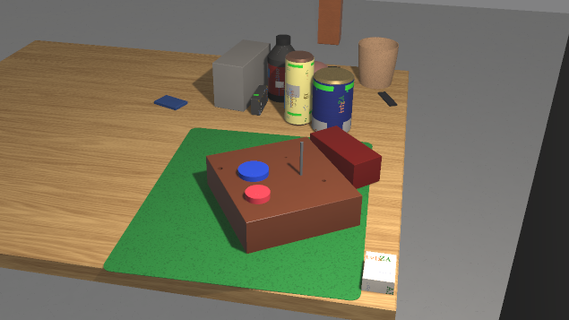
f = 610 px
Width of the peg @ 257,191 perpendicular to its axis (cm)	3.5 cm
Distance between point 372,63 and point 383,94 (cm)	7.0 cm
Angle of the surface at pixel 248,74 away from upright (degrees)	0°
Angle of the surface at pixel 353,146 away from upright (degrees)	90°
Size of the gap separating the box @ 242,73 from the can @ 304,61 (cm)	8.6 cm
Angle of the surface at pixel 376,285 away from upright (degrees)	0°
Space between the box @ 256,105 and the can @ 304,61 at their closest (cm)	5.0 cm
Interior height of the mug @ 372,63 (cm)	8.8 cm
